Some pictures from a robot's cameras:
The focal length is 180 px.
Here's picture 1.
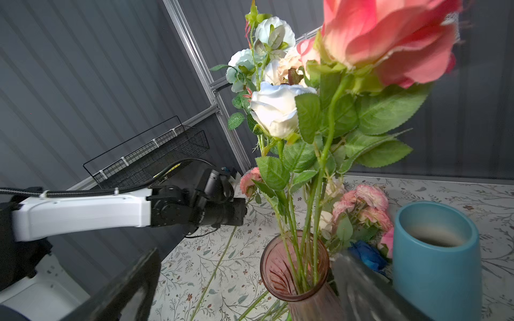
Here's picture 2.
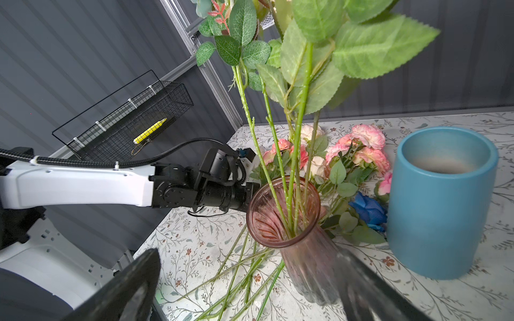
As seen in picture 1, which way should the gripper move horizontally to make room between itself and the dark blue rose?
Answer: Left
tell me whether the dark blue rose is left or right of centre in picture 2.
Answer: Right
